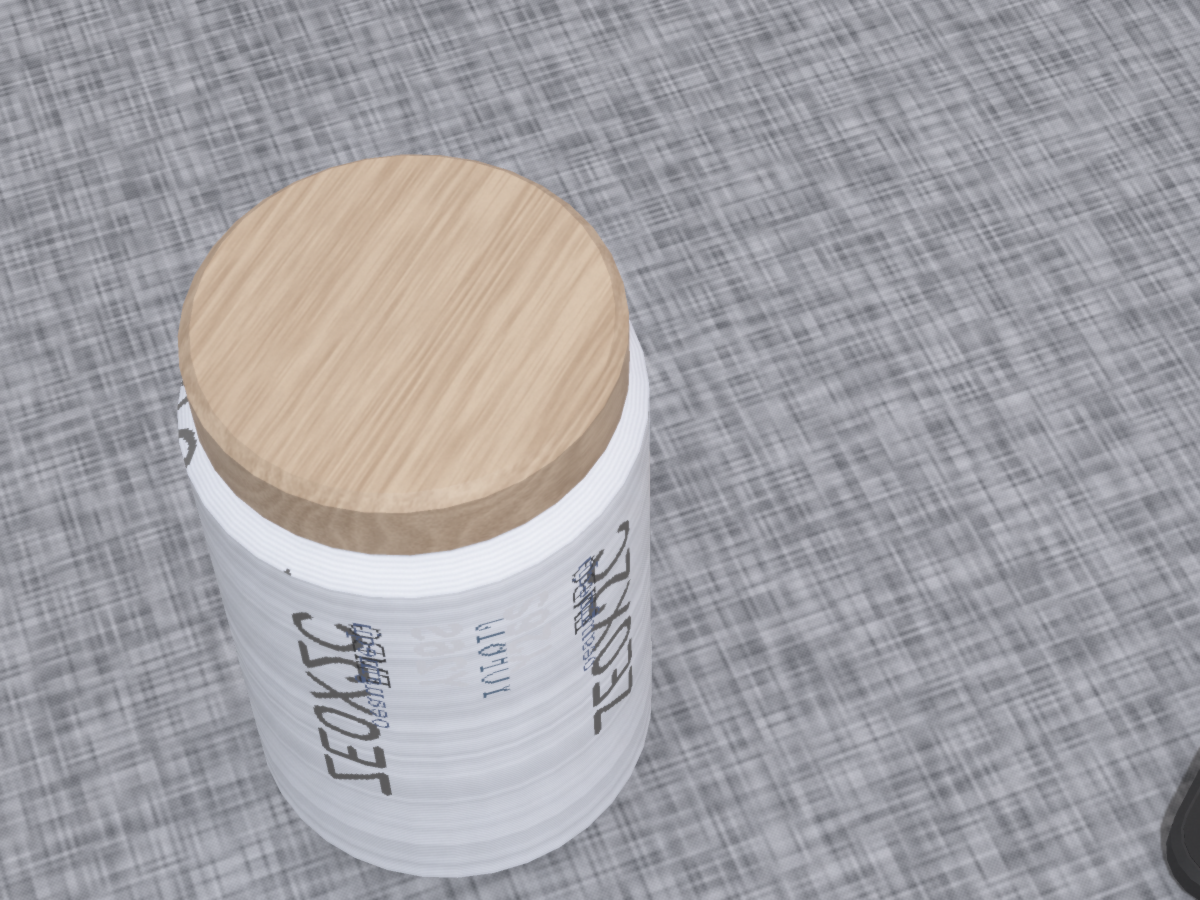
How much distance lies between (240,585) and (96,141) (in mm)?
196

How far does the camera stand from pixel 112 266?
0.534 metres

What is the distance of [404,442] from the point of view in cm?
36.0

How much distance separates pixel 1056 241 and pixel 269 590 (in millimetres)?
220

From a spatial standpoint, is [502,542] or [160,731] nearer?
[502,542]

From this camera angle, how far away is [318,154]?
0.550 meters

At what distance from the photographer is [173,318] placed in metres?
0.526

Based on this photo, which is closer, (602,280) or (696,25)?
(602,280)

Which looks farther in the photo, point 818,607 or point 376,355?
point 818,607

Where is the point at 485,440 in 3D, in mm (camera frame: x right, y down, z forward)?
(-16, -1, 360)

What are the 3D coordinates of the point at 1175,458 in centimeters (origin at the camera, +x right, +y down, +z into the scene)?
(11.3, 0.2, 50.1)

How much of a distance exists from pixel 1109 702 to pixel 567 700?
116mm

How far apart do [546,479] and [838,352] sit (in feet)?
0.546

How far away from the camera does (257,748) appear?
1.535ft

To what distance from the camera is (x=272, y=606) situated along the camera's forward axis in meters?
0.384

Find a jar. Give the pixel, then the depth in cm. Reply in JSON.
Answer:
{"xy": [427, 506], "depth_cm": 35.5}

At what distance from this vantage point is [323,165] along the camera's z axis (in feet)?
1.800

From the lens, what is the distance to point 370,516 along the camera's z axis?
356mm
